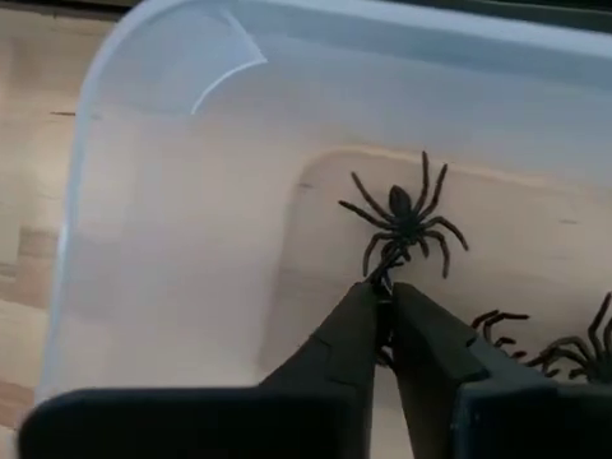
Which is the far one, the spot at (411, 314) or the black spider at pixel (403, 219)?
The black spider at pixel (403, 219).
